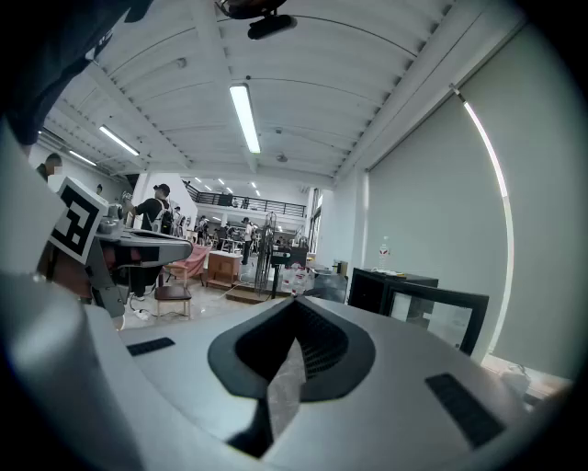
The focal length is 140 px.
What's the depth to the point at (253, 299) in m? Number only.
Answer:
2.36
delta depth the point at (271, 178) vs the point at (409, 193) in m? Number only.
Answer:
2.09
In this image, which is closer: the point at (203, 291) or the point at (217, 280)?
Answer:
point at (203, 291)
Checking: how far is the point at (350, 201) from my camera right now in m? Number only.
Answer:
2.43
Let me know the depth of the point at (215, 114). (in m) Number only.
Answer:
1.68
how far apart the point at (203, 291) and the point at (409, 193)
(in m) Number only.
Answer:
3.71
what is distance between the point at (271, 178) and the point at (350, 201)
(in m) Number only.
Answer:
2.04
